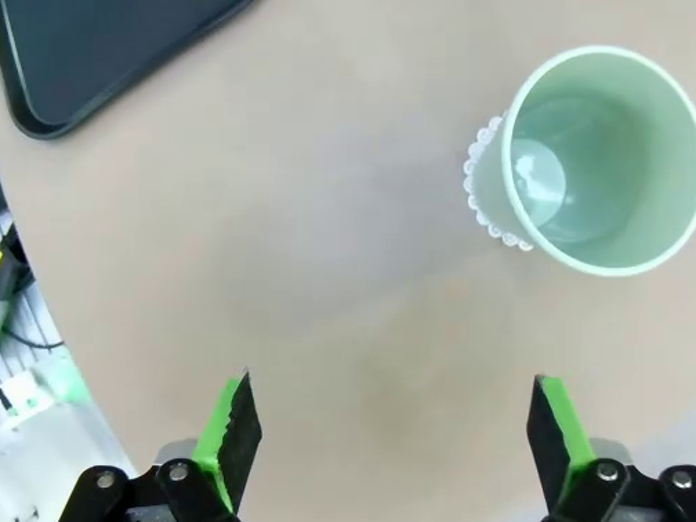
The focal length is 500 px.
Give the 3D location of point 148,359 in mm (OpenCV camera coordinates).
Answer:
(-154, 76, 363)

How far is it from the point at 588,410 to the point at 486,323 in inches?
4.22

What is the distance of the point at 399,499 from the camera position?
0.35 m

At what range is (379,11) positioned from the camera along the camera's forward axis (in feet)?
1.05

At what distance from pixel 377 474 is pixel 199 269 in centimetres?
19.8

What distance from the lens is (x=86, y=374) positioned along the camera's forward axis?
371mm

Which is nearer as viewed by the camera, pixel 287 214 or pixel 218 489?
pixel 218 489

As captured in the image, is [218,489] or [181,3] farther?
[181,3]

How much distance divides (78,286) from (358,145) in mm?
248

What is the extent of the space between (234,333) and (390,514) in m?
0.18

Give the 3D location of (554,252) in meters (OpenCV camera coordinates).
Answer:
(0.074, -0.003, 0.169)

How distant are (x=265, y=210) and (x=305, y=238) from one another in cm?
3.4

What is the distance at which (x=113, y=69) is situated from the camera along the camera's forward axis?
13.50 inches

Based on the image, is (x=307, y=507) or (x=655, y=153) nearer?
(x=655, y=153)

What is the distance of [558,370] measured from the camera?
1.079ft

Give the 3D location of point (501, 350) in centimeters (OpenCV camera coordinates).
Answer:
(10.6, 6.2, 33.2)

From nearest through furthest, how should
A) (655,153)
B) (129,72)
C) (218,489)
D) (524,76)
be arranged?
(218,489) < (655,153) < (524,76) < (129,72)

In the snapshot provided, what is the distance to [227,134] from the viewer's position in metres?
0.34

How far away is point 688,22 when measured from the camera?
0.29m

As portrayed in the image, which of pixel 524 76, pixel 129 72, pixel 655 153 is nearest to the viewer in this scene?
pixel 655 153

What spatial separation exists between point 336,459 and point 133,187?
0.827 ft

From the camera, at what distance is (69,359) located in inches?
20.53

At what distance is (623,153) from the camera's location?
21.9 centimetres
